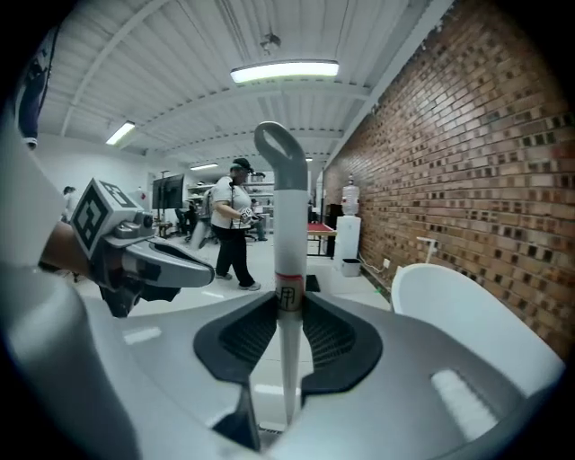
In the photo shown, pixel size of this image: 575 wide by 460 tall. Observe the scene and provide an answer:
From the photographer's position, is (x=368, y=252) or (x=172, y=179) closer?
(x=368, y=252)

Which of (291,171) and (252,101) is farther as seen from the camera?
(252,101)

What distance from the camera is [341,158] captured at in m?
2.87

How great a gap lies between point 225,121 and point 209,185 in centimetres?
268.7

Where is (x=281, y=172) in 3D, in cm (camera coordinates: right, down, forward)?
(-0.6, -3.4, 8.4)

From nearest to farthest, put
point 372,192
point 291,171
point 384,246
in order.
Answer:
point 291,171 < point 384,246 < point 372,192

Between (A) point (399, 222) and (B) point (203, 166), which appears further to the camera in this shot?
(B) point (203, 166)

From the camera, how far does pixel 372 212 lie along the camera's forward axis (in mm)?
1680

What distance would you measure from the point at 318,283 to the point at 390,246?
3.121 ft

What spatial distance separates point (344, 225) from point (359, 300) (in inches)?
40.41

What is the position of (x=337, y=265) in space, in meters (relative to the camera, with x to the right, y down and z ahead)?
(0.731, 0.643, 2.018)

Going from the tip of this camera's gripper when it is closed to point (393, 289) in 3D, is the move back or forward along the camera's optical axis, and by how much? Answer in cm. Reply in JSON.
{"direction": "forward", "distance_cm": 34.0}

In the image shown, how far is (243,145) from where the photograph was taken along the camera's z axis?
3525 mm

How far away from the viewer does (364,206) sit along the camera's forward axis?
6.305 feet

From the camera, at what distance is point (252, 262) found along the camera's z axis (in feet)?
7.42

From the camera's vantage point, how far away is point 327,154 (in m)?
4.27

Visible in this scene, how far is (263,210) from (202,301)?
12.131 feet

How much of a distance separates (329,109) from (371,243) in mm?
2497

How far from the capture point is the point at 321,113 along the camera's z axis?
221.6 cm

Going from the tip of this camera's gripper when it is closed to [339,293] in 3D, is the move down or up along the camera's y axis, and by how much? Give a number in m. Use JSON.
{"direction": "down", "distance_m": 0.740}

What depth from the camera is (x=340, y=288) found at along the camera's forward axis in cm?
150.0

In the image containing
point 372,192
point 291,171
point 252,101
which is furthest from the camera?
point 252,101

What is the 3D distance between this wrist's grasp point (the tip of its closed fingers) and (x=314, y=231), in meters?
1.20

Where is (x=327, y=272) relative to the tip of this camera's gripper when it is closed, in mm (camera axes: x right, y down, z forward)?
(560, 675, 1839)

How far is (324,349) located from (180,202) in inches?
120.39

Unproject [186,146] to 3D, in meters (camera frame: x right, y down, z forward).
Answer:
(-3.045, -2.269, 3.045)

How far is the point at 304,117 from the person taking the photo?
7.811ft
